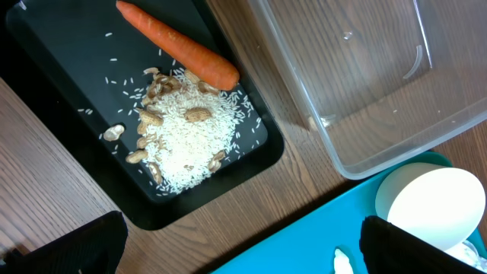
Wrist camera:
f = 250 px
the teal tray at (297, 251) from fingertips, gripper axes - 74 mm to the right / 223 mm down / 169 mm forward
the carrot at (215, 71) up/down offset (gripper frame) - 25 mm up
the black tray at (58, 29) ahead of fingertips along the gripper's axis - 192 mm
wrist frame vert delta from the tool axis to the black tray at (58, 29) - 62 mm up
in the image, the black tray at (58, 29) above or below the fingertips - above
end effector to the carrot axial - 171 mm
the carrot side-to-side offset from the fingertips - 27 mm to the left
